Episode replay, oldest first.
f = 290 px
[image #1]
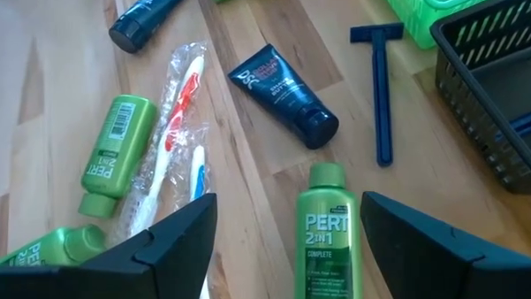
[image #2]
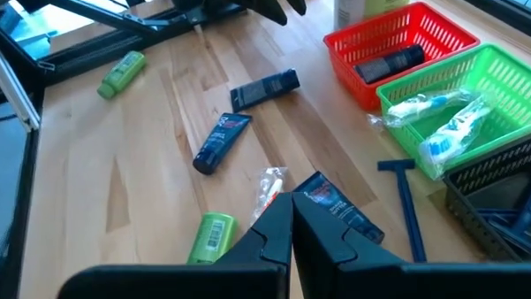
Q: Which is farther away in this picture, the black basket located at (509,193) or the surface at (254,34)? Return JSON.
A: {"estimate": "surface at (254,34)"}
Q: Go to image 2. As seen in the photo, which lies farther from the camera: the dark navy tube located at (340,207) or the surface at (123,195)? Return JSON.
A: {"estimate": "surface at (123,195)"}
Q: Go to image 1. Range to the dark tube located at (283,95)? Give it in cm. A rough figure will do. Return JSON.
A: {"estimate_cm": 20}
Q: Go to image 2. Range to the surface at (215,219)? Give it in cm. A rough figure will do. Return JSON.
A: {"estimate_cm": 30}
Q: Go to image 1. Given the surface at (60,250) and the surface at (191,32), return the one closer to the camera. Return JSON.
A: {"estimate": "surface at (60,250)"}
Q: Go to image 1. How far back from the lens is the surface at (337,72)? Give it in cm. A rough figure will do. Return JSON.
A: {"estimate_cm": 22}
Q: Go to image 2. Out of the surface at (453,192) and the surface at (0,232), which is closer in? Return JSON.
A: {"estimate": "surface at (453,192)"}
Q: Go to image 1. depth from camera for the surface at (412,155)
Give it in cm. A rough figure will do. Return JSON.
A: {"estimate_cm": 19}
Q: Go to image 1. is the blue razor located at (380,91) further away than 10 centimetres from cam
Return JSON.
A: {"estimate": true}
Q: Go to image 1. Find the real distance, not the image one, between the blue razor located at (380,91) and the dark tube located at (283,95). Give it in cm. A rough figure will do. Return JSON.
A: {"estimate_cm": 7}
